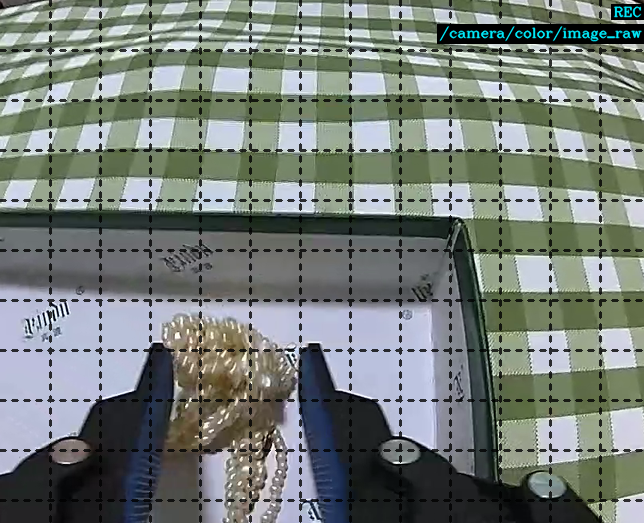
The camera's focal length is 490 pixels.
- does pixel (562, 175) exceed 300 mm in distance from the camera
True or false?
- false
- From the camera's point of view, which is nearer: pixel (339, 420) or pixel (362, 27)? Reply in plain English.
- Out of pixel (339, 420) and pixel (362, 27), closest to the camera is pixel (339, 420).
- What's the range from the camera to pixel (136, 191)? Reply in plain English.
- In camera coordinates, pixel (136, 191) has a depth of 178 mm.
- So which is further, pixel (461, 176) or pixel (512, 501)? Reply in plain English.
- Ranking pixel (461, 176) and pixel (512, 501) by depth, the farther comes out as pixel (461, 176).
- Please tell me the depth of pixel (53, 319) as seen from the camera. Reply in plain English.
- The range from the camera to pixel (53, 319) is 148 mm.
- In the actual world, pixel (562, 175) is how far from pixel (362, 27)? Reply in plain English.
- The actual distance between pixel (562, 175) and pixel (362, 27) is close to 149 mm.
